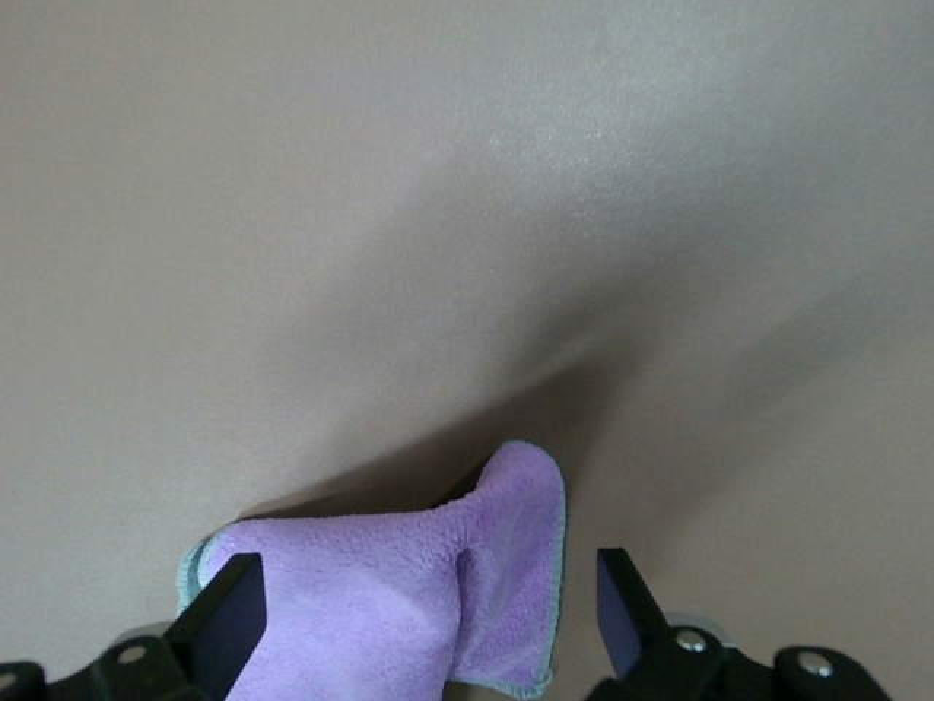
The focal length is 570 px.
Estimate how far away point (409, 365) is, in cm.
20.9
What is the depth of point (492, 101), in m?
0.185
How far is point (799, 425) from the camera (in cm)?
19.2
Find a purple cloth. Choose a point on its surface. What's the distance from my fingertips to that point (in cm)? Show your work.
Where the fingertips would meet: at (433, 558), depth: about 16.4 cm
Purple cloth: at (390, 605), depth: about 20.9 cm
Ahead = object depth - fingertip depth = 20.9 - 16.4 = 4.5 cm
Right of the fingertips: about -1.9 cm
Down from the fingertips: about 3.4 cm
Straight-line distance = sqrt(ahead^2 + right^2 + down^2) = sqrt(4.5^2 + (-1.9)^2 + 3.4^2) = 6.0 cm
